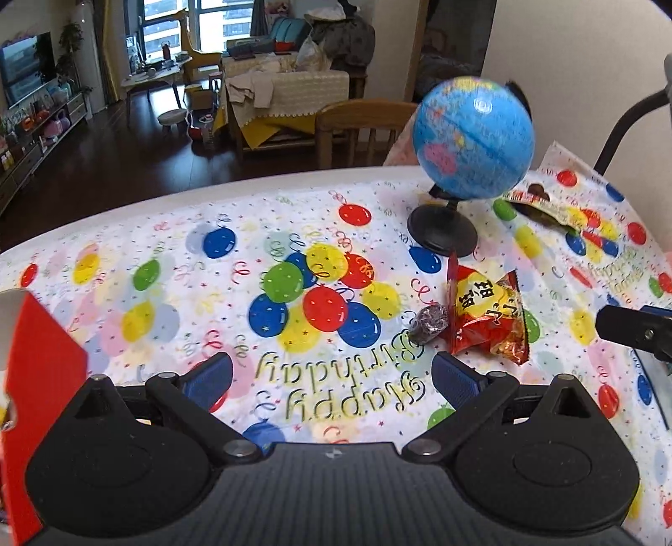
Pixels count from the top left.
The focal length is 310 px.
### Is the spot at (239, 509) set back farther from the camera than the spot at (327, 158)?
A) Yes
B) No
B

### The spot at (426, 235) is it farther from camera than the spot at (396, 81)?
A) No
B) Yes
A

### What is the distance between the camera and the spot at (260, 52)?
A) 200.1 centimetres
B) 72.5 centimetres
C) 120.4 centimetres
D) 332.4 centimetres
A

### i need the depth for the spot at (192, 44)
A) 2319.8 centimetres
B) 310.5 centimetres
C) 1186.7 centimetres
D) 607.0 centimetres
B

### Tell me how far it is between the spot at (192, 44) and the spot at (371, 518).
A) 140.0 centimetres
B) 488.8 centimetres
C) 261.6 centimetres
B

